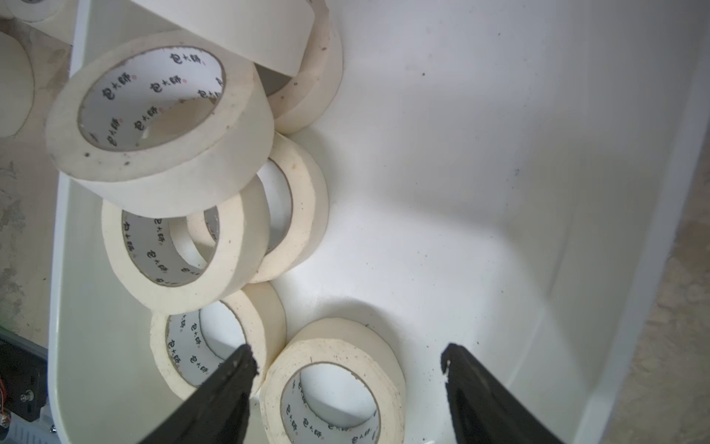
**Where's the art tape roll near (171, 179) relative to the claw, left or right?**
left

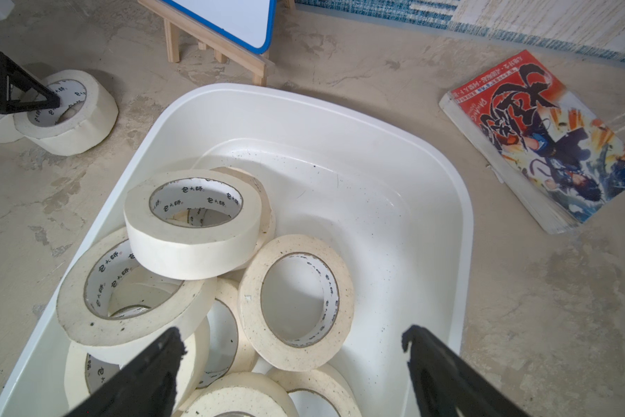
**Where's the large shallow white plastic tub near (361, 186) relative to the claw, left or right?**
right

